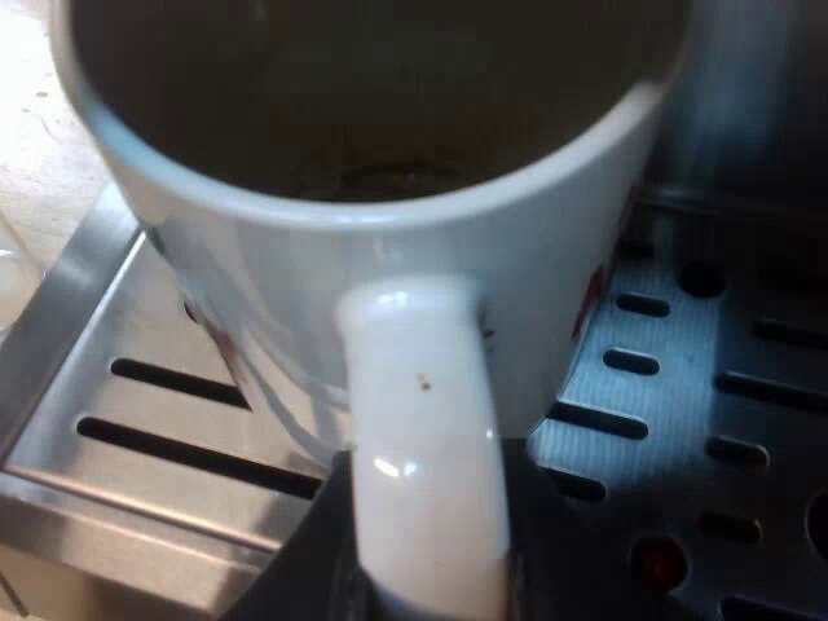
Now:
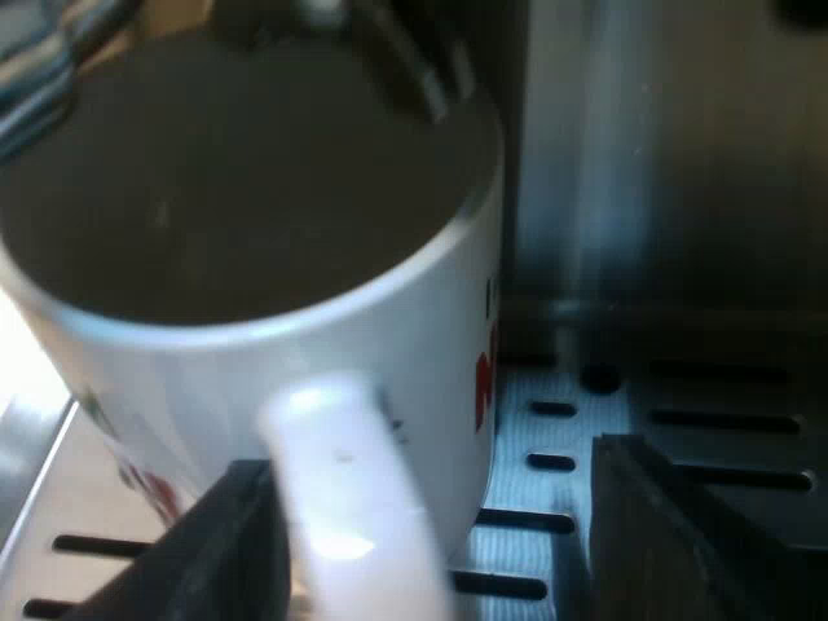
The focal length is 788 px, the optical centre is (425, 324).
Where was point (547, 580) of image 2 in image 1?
[608, 483]
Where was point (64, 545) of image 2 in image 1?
[123, 369]
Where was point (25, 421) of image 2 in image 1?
[97, 236]
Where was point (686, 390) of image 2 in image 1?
[795, 305]
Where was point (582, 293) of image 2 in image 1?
[692, 180]
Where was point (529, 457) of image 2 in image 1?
[608, 353]
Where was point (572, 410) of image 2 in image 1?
[664, 310]
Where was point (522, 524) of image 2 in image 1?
[590, 423]
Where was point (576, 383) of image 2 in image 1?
[672, 280]
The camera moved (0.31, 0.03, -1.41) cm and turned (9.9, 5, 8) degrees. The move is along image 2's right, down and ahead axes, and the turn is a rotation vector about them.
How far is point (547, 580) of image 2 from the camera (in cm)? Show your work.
Same point in image 1: (608, 483)
Lens distortion: small
Corrected for the turn = (608, 483) rotated by (-9.9, -5, -8) degrees = (574, 603)
Parallax in x = 574 − 547 = 27 px
Pixels from centre = 574 − 425 = 149 px
Depth = (focal length × move right − pixels from centre × move ahead) ÷ parallax = (788 × 0.31 − 149 × (-1.41)) ÷ 27 = (244.28 − (-210.09)) ÷ 27 = 454.37 ÷ 27 = 16.8 cm
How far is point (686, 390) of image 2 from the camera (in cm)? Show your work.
Same point in image 1: (795, 305)
Lens distortion: small
Corrected for the turn = (795, 305) rotated by (-9.9, -5, -8) degrees = (719, 394)
Parallax in x = 719 − 686 = 33 px
Pixels from centre = 719 − 425 = 294 px
Depth = (focal length × move right − pixels from centre × move ahead) ÷ parallax = (788 × 0.31 − 294 × (-1.41)) ÷ 33 = (244.28 − (-414.54)) ÷ 33 = 658.82 ÷ 33 = 20.0 cm
